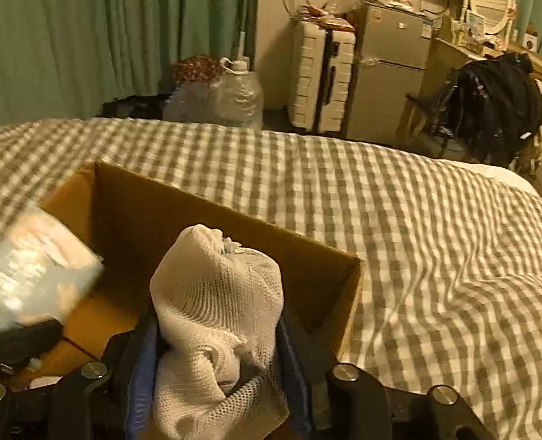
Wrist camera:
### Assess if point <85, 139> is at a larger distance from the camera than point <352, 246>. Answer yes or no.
Yes

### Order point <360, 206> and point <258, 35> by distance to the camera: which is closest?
point <360, 206>

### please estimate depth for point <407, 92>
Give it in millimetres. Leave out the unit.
1713

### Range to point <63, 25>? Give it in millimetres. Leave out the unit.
1202

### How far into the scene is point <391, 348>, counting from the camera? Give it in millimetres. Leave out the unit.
236

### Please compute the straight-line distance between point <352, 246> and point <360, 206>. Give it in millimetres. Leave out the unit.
52

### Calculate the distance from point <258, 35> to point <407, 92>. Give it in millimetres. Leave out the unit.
939

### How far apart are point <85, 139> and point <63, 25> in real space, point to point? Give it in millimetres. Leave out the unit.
1382

